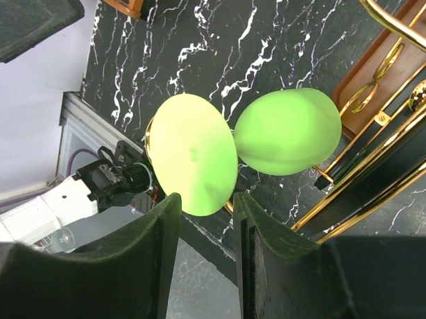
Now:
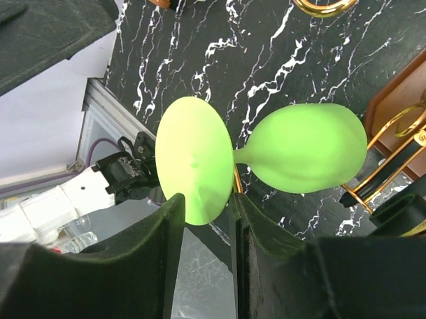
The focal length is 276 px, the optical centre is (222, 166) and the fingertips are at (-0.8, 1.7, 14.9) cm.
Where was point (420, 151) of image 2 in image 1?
[381, 130]
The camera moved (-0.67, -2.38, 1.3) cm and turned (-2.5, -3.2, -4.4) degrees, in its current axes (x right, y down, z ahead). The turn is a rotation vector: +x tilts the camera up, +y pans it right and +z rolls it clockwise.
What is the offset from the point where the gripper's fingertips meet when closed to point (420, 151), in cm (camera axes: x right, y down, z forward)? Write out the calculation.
Same point in image 1: (381, 130)
Lens distortion: small
Corrected for the turn = (381, 130) rotated by (2.5, 3.2, 4.4) degrees = (406, 130)
Disparity in y = 130 − 151 = -21 px
Pixels from centre = 130 − 166 = -36 px
Depth = (focal length × move down − pixels from centre × move ahead) / disparity = (276 × (-2.38) − (-36) × 1.3) / (-21) = (-656.88 − (-46.8)) / (-21) = -610.08 / (-21) = 29.1 cm
Right of the camera ≈ 21.2 cm
Down from the camera ≈ -1.6 cm
From the fingertips = (right, down, depth) − fingertips = (21.2, -1.6, 29.1) − (-0.8, 1.7, 14.9) = (22.0, -3.3, 14.2) cm
If I closed now, would that point be between the fingertips? no
